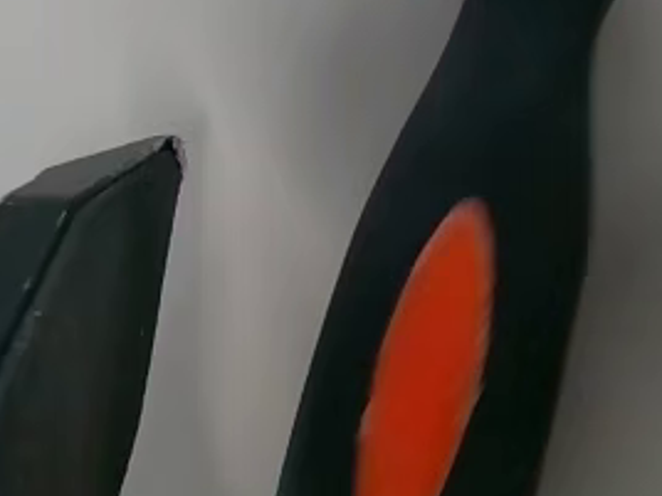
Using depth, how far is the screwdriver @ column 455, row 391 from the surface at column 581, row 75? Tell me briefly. About 35 millimeters apart.
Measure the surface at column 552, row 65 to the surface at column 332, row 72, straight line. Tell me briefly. Straight line: 30 millimeters.
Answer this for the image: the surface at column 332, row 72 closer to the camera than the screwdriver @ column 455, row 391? Nope
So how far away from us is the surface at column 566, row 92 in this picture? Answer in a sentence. Its depth is about 95 millimeters.
